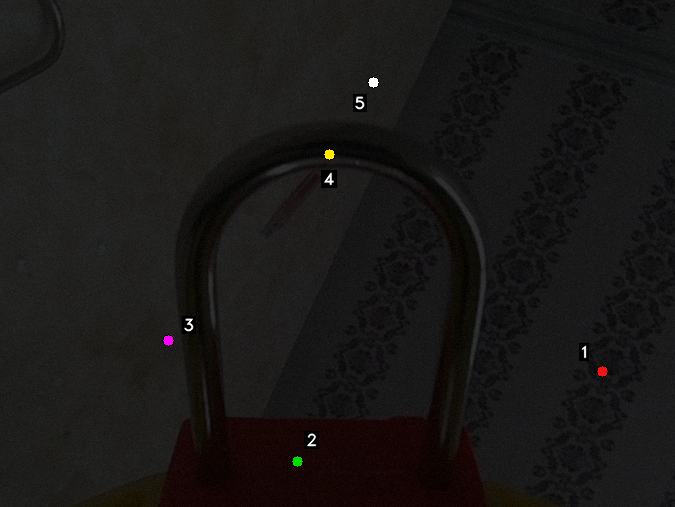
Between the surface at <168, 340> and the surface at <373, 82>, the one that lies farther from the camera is the surface at <373, 82>.
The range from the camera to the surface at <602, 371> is 728 mm.
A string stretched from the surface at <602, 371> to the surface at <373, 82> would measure 419 mm.
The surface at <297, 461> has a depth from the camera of 80 mm.
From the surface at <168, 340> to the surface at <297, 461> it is 356 mm.
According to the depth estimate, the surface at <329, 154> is 62 mm from the camera.
